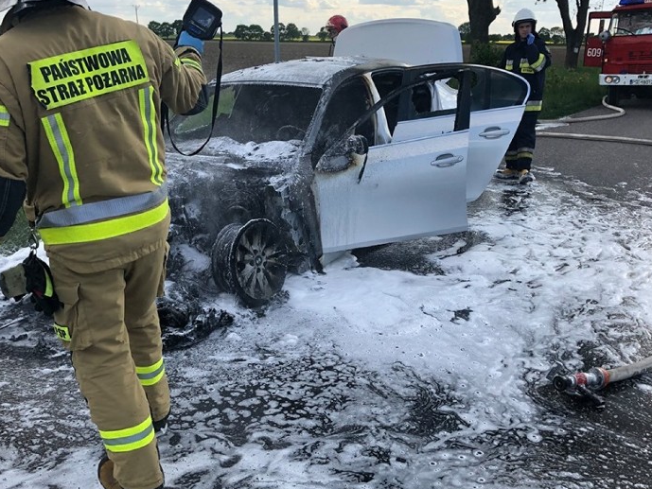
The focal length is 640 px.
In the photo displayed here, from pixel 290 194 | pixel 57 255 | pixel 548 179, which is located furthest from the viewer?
pixel 548 179

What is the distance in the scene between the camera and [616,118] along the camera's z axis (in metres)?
13.2

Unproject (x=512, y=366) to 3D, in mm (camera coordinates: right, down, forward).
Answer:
(1040, 681, 3524)

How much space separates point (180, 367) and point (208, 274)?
0.74m

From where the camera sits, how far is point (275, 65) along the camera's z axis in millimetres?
5417

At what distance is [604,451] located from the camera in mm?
2795

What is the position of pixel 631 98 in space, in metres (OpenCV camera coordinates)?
(8.24, -3.93, 17.15)

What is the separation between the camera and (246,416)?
3.10 metres

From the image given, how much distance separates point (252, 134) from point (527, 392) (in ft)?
9.03

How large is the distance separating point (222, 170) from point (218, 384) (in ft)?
4.90

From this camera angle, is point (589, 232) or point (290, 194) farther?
point (589, 232)

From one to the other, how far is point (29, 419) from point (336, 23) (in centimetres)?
702

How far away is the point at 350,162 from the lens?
4.46 metres

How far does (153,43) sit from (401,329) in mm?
2310

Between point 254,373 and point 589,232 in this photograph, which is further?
point 589,232

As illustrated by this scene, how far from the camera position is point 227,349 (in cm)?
376

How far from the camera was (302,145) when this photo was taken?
4.48 m

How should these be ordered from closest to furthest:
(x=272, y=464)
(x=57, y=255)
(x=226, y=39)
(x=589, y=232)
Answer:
(x=57, y=255), (x=272, y=464), (x=589, y=232), (x=226, y=39)

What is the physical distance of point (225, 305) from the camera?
4.14 metres

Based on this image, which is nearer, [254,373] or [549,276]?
[254,373]

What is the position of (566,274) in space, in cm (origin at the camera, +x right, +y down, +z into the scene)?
(182, 23, 479)

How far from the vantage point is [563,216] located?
636 cm

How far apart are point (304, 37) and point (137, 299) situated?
1938 inches
